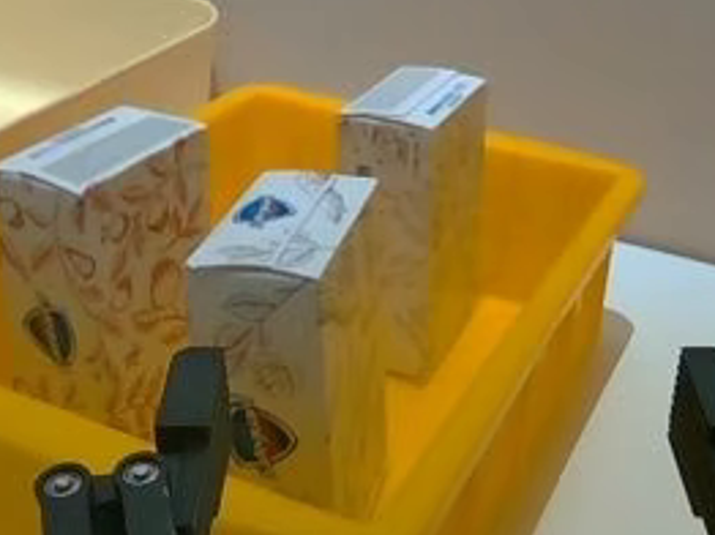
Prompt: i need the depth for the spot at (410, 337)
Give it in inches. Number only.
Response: 15.2

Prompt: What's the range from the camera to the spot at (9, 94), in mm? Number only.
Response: 616

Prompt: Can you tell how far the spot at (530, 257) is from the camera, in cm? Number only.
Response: 43.3

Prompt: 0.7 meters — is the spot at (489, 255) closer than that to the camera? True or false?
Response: true

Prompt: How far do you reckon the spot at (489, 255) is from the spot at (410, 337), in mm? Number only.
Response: 73

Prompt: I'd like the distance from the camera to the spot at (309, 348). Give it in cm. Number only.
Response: 26.3

